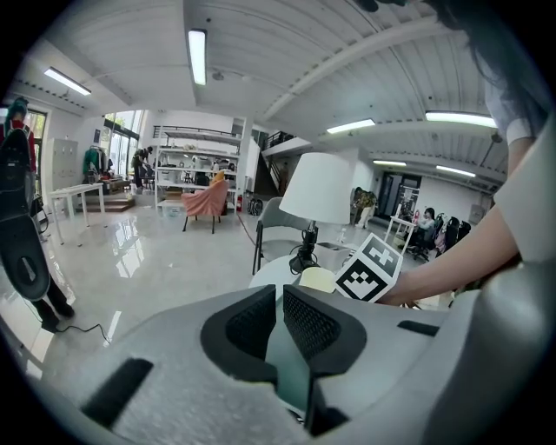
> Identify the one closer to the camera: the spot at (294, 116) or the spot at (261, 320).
spot at (261, 320)
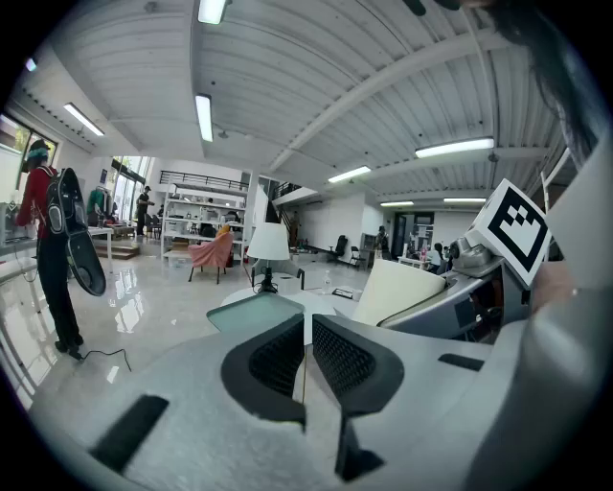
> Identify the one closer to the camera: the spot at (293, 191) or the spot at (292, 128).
spot at (292, 128)
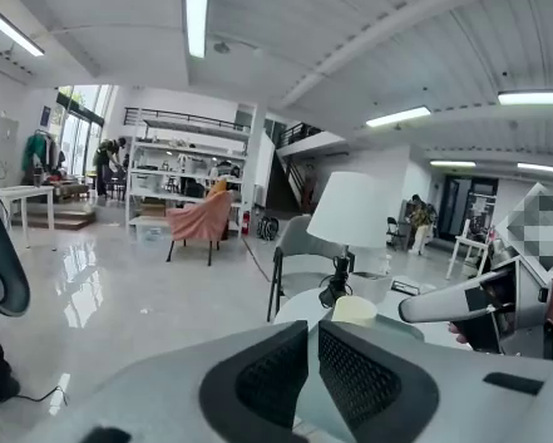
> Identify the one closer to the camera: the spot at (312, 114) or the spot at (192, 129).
spot at (192, 129)
